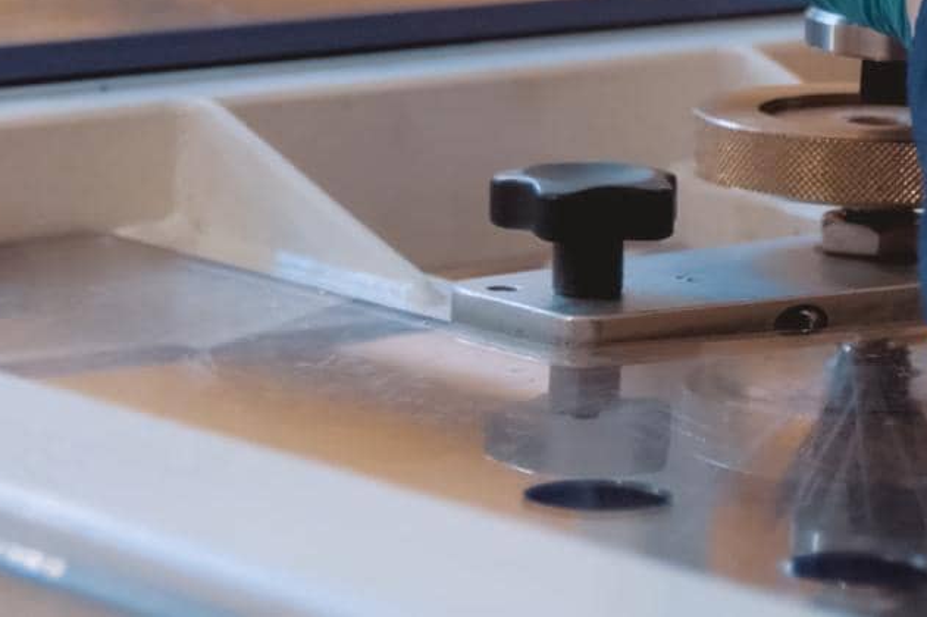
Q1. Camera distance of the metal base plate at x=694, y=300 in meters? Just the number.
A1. 1.4

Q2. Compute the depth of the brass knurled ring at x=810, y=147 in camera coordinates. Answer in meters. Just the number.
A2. 1.4

